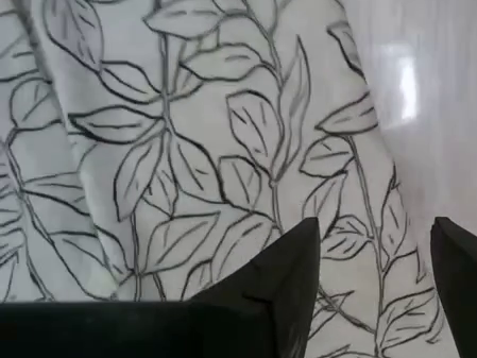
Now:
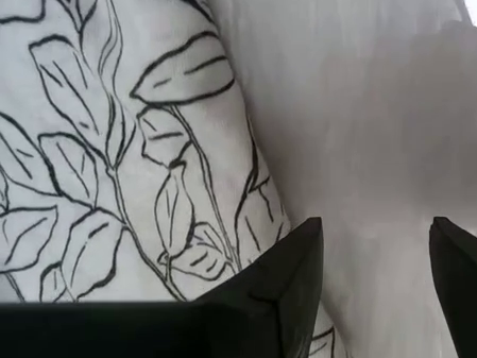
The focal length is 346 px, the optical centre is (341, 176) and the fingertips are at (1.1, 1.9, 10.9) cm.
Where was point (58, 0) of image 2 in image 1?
[268, 69]
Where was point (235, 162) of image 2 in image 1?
[385, 169]
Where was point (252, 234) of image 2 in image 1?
[393, 217]
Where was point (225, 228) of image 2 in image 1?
[373, 214]
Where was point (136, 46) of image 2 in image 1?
[328, 98]
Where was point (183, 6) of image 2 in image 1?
[359, 77]
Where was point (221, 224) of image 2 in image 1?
[369, 212]
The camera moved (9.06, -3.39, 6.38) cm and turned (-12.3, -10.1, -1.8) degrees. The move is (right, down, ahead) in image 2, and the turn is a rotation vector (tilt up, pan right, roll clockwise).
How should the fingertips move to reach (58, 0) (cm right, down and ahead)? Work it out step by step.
In image 1: (268, 69)
Lens distortion: small
With the camera's turn undone = (268, 69) rotated by (12.3, 10.1, 1.8) degrees = (331, -18)
Disparity in x = 331 - 58 = 273 px
Pixels from centre = 331 - 341 = -10 px
Depth = (focal length * move right - pixels from centre * move ahead) / disparity = (346 * 9.06 - (-10) * 6.38) / 273 = (3134.76 - (-63.8)) / 273 = 3198.56 / 273 = 11.7 cm
Right of the camera = (x - centre x) * depth / focal length = (58 - 341) * 11.7 / 346 = -9.6 cm
Down from the camera = (y - centre y) * depth / focal length = (0 - 176) * 11.7 / 346 = -6.0 cm
From the fingertips = (right, down, depth) - fingertips = (-9.6, -6.0, 11.7) - (1.1, 1.9, 10.9) = (-10.7, -7.9, 0.8) cm
Between the fingers? no
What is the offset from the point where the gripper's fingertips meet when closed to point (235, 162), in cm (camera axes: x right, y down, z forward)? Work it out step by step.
In image 1: (385, 169)
Lens distortion: small
With the camera's turn undone = (385, 169) rotated by (12.3, 10.1, 1.8) degrees = (453, 94)
Disparity in x = 453 - 235 = 218 px
Pixels from centre = 453 - 341 = 112 px
Depth = (focal length * move right - pixels from centre * move ahead) / disparity = (346 * 9.06 - 112 * 6.38) / 218 = (3134.76 - 714.56) / 218 = 2420.2 / 218 = 11.1 cm
Right of the camera = (x - centre x) * depth / focal length = (235 - 341) * 11.1 / 346 = -3.4 cm
Down from the camera = (y - centre y) * depth / focal length = (162 - 176) * 11.1 / 346 = -0.4 cm
From the fingertips = (right, down, depth) - fingertips = (-3.4, -0.4, 11.1) - (1.1, 1.9, 10.9) = (-4.5, -2.3, 0.2) cm
Between the fingers? no
